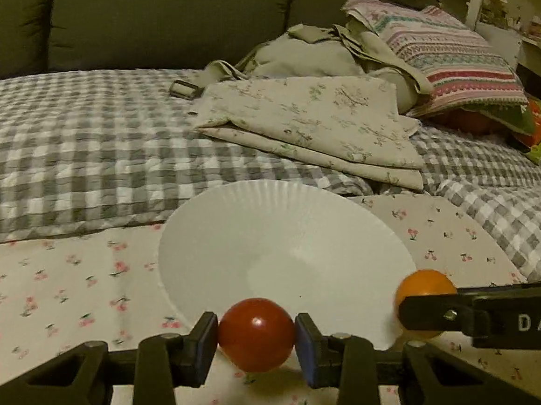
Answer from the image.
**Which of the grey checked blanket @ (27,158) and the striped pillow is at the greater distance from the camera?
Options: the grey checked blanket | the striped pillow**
the striped pillow

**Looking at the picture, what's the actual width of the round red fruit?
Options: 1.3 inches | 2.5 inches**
1.3 inches

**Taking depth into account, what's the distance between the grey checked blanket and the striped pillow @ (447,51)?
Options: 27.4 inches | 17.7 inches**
27.4 inches

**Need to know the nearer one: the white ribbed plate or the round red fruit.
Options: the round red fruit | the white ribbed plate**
the round red fruit

